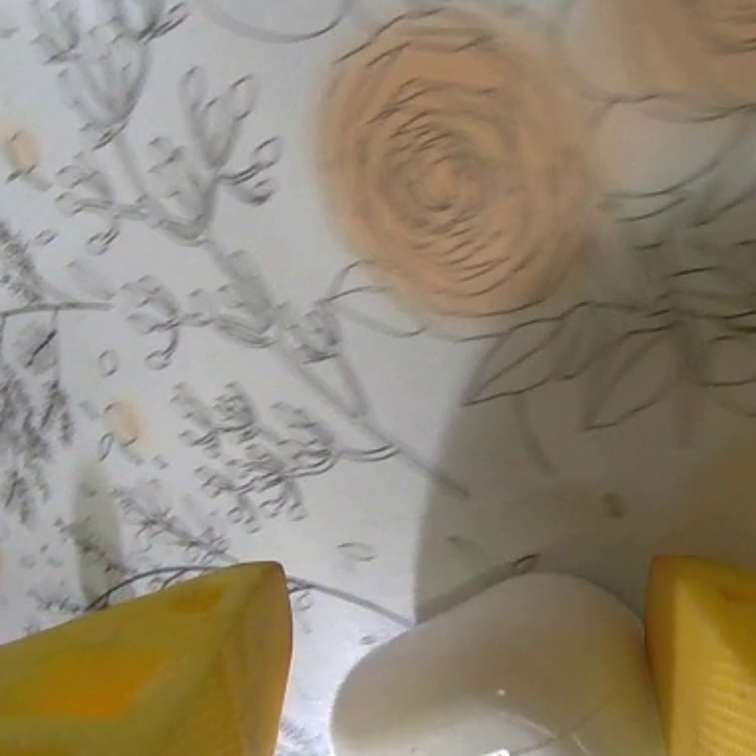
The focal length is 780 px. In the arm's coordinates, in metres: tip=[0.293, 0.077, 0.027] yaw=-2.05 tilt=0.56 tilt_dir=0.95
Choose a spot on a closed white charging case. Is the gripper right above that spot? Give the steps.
Closed white charging case: pixel (504, 699)
Where the gripper would land: (535, 515)
Offset right in the picture ≈ 0.006 m, after correcting for the viewing angle (in raw pixels, the point is left of the landing spot)
Offset up in the picture ≈ -0.010 m
Picture right, in the arm's axes = (cos(yaw), sin(yaw)) = (cos(-2.05), sin(-2.05)) = (-0.461, -0.887)
Picture up, in the arm's axes = (-sin(yaw), cos(yaw)) = (0.887, -0.461)
Move = offset right × picture right + offset up × picture up = 0.006 × (-0.461, -0.887) + (-0.010) × (0.887, -0.461) = (-0.012, -0.001) m
New position = tip + move = (0.293, 0.077) + (-0.012, -0.001) = (0.281, 0.076) m
Distance to move = √((-0.012)² + (-0.001)²) = 0.012 m
Lined up (within 0.02 m)? 0.012 < 0.02, so yes
